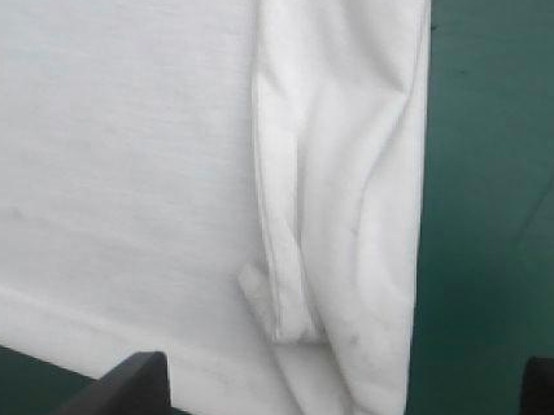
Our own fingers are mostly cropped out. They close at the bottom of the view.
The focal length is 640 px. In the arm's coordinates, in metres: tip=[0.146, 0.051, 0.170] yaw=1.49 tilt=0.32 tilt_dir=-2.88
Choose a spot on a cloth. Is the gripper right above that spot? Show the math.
Cloth: at (125, 103)
Spot straight below the gripper: (368, 326)
Error right in the picture ≈ -0.086 m
Error up in the picture ≈ 0.069 m
Picture right, in the arm's axes = (cos(yaw), sin(yaw)) = (cos(1.49), sin(1.49)) = (0.081, 0.997)
Picture up, in the arm's axes = (-sin(yaw), cos(yaw)) = (-0.997, 0.081)
Move = error right * picture right + error up * picture up = -0.086 * (0.081, 0.997) + 0.069 * (-0.997, 0.081) = (-0.076, -0.080) m
Goal = tip + move = (0.146, 0.051) + (-0.076, -0.080) = (0.070, -0.029) m
Distance to move = sqrt((-0.076)^2 + (-0.080)^2) = 0.110 m
Lined up (within 0.02 m)? 0.110 >= 0.02, so no
